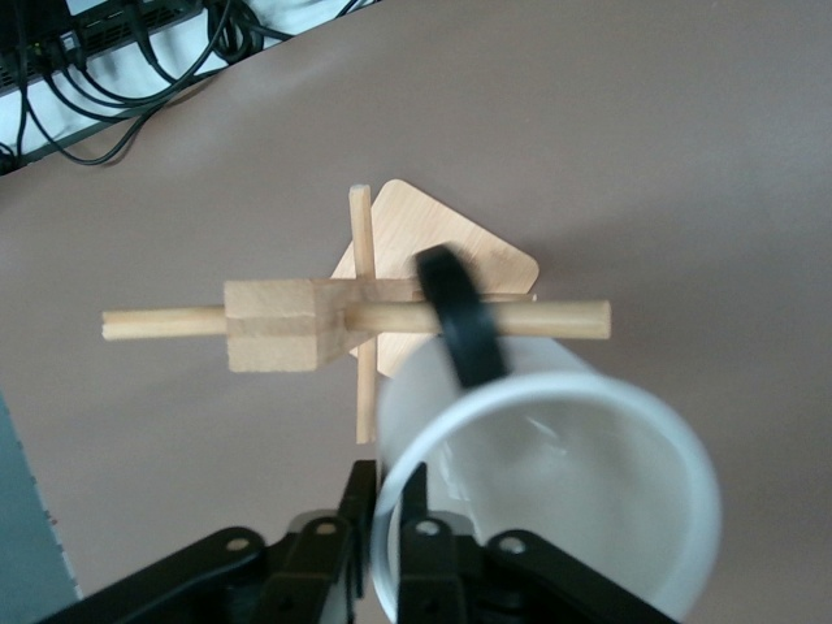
<question>If the photo is revealed on screen with a downward wipe, which of the handle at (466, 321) or the white cup shows up first?</question>
<answer>the handle</answer>
<question>If the gripper traveled in a straight line from the camera to each object, which trip would be longer, the handle or the white cup?</question>
<answer>the white cup</answer>
<question>With depth measured from the camera, does `depth(the white cup) < depth(the handle)` hold?</question>
<answer>no</answer>
